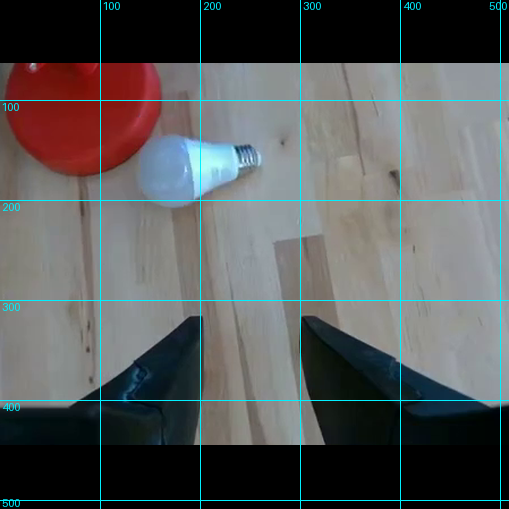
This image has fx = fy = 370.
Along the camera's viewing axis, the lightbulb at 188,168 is 0.29 m out.
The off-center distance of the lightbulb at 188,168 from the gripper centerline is 0.04 m left.
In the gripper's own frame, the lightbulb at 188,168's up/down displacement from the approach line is 0.03 m up.
